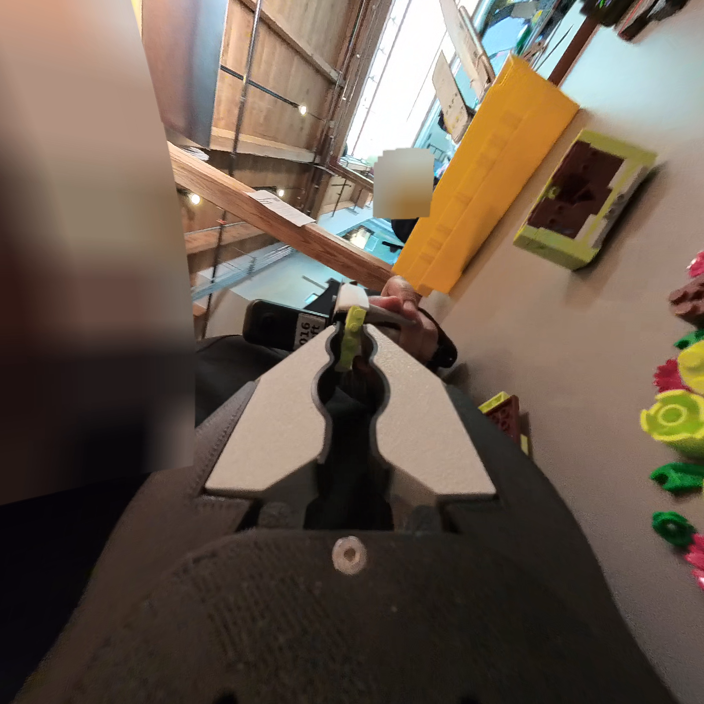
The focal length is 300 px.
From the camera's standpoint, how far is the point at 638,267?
13.8 centimetres

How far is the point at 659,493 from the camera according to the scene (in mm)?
86

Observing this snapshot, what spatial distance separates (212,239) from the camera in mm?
4021

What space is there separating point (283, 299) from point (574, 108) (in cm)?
439.2

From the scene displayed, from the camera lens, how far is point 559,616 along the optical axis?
43mm

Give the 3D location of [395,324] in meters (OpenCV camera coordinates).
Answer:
(0.037, -0.023, 0.252)

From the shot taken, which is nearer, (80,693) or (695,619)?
(80,693)

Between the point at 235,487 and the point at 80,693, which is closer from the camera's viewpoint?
the point at 80,693

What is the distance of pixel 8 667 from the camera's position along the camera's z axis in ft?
0.52

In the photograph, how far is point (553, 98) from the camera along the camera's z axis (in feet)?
1.11

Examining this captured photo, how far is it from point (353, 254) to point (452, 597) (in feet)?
6.64

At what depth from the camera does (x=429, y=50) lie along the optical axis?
4732mm

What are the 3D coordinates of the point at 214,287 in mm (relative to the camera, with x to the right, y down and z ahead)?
(-1913, -901, 4114)

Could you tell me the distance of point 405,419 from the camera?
8.2 cm

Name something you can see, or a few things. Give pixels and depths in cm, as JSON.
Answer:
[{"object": "yellow bin", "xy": [483, 178], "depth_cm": 39.2}, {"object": "lime green flat brick", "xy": [352, 339], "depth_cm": 15.0}, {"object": "counter", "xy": [552, 381], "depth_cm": 15.3}]

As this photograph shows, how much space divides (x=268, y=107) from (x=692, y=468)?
5.34 metres

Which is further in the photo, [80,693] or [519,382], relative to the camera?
[519,382]

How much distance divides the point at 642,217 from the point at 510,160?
28.9cm
